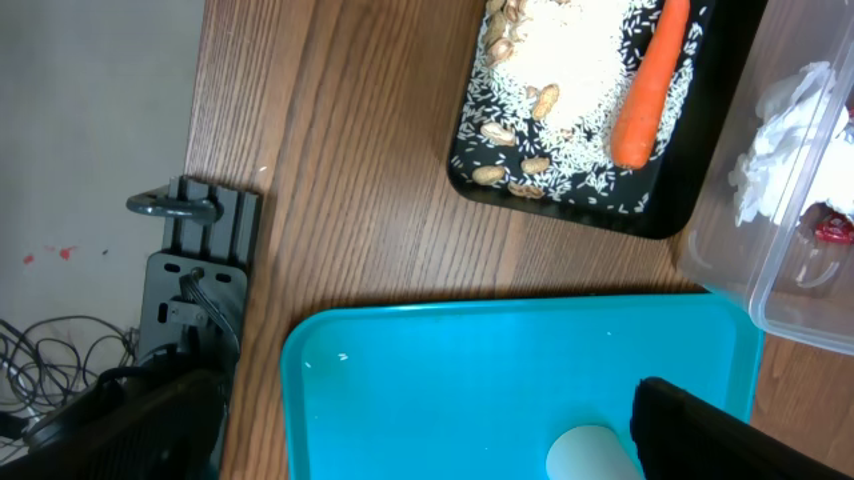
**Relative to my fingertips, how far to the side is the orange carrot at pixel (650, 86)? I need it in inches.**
6.3 inches right

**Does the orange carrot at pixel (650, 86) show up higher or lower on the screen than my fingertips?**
higher

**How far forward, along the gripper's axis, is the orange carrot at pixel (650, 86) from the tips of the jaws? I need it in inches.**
10.1 inches

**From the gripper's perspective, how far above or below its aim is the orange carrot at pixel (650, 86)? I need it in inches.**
1.4 inches up

